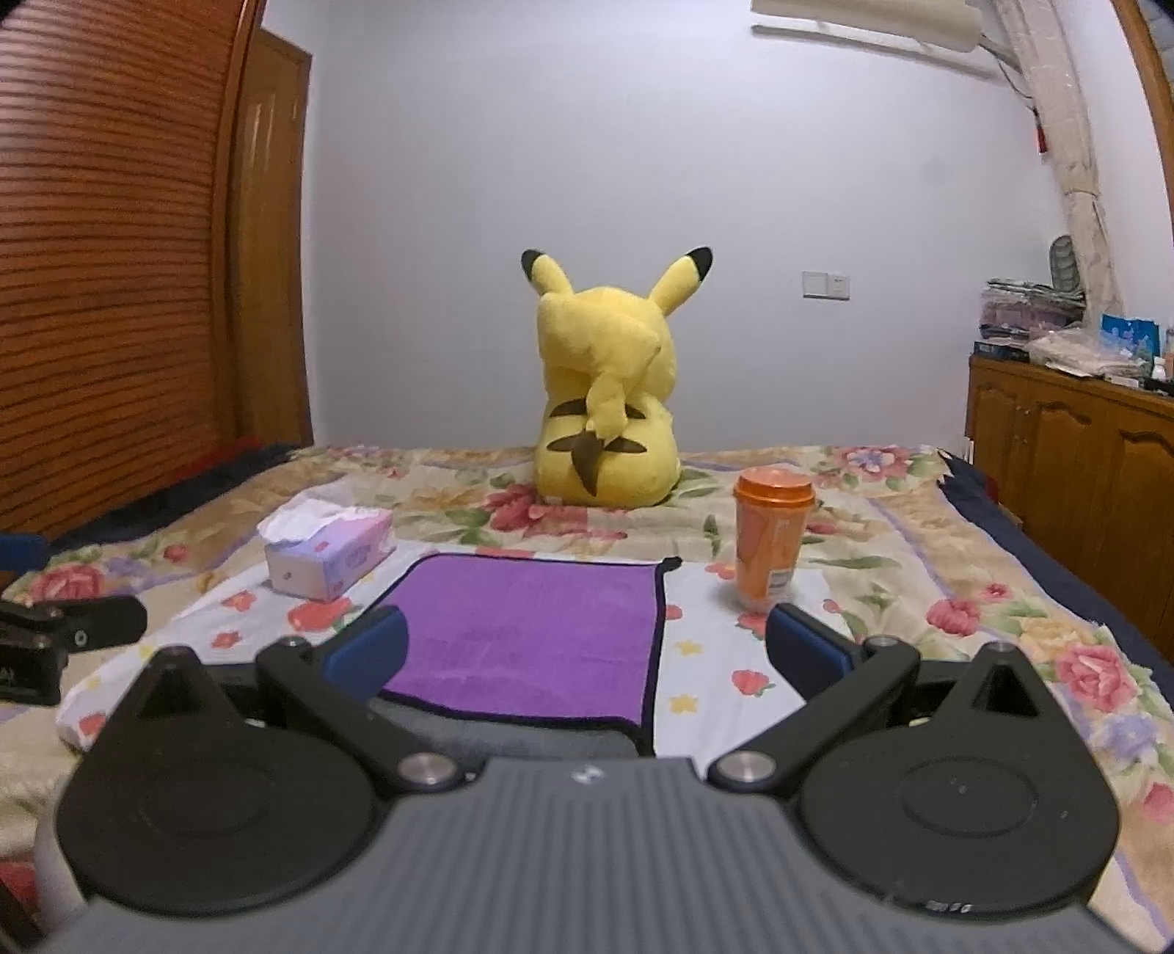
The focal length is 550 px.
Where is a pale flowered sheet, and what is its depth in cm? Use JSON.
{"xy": [907, 568], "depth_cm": 62.4}
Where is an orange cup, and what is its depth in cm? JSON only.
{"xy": [776, 501], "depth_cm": 48.3}
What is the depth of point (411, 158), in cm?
170.6
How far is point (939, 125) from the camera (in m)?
1.378
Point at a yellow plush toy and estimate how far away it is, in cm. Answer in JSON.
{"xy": [605, 343], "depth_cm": 79.4}
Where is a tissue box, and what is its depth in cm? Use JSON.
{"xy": [320, 568], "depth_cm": 51.9}
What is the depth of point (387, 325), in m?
1.909
